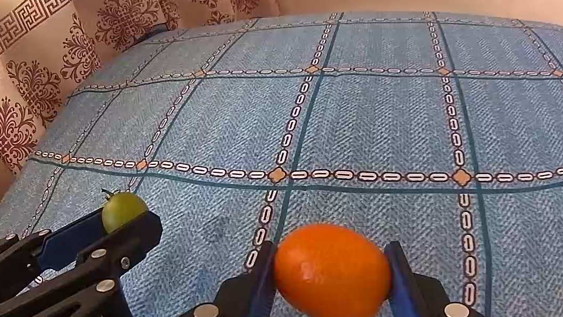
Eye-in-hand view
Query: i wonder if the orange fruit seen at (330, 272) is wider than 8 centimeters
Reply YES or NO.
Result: NO
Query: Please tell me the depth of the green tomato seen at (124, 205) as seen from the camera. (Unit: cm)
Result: The green tomato seen at (124, 205) sits about 14.6 centimeters away.
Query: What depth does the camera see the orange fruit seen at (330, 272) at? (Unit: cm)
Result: 9.7 centimeters.
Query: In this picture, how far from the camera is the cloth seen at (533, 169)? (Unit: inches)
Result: Roughly 7.8 inches from the viewpoint.
